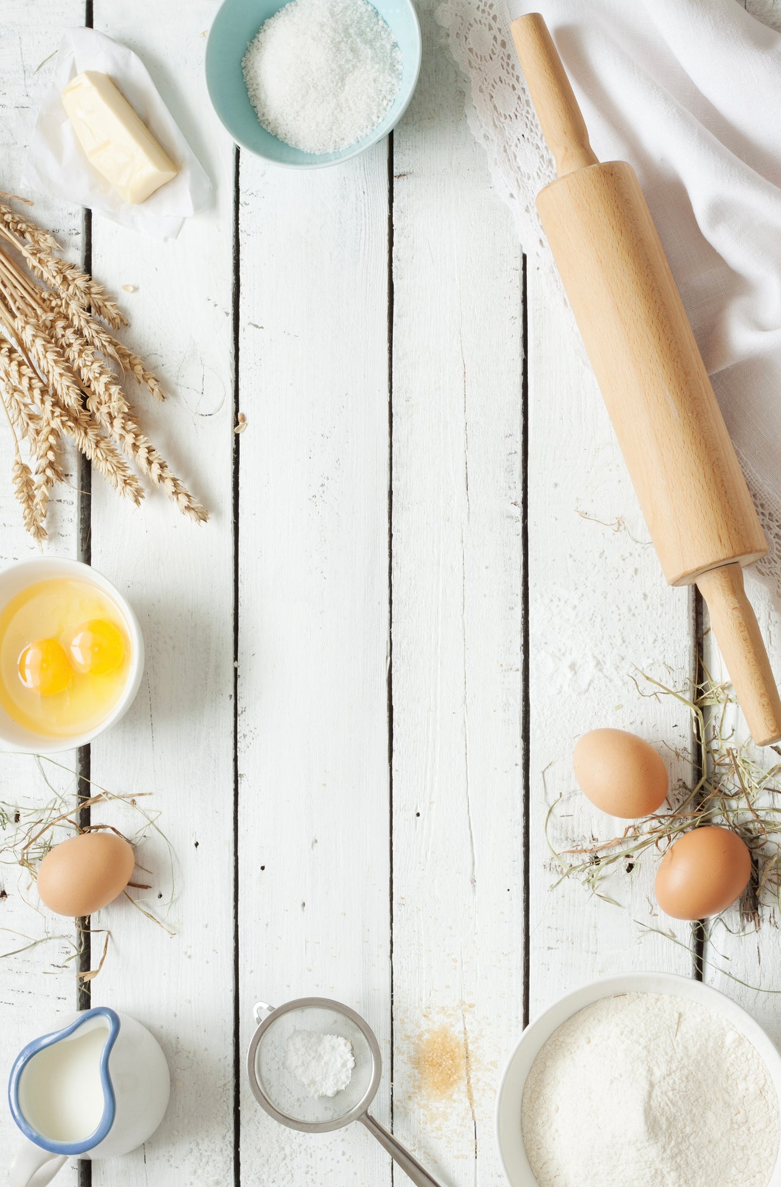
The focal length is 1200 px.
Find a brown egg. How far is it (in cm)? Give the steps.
Pixel: (85, 873)
Endpoints: (41, 898), (131, 846)
Span in pixels = sqrt((131 - 41)**2 + (898 - 846)**2) = 104 px
Physical span ~ 6.0 cm
Depth = focal length * physical span / span in pixels = 1200 * 6.0 / 104 = 69.2 cm
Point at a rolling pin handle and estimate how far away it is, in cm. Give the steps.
Pixel: (552, 95)
Endpoints: (523, 17), (578, 167)
Span in pixels = sqrt((578 - 523)**2 + (167 - 17)**2) = 160 px
Physical span ~ 8.7 cm
Depth = focal length * physical span / span in pixels = 1200 * 8.7 / 160 = 65.2 cm
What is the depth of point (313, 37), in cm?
69.4
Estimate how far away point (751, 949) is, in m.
0.70
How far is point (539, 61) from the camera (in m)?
0.65
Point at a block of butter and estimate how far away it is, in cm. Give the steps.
Pixel: (115, 137)
Endpoints: (75, 77), (153, 192)
Span in pixels = sqrt((153 - 75)**2 + (192 - 77)**2) = 139 px
Physical span ~ 8.4 cm
Depth = focal length * physical span / span in pixels = 1200 * 8.4 / 139 = 72.5 cm
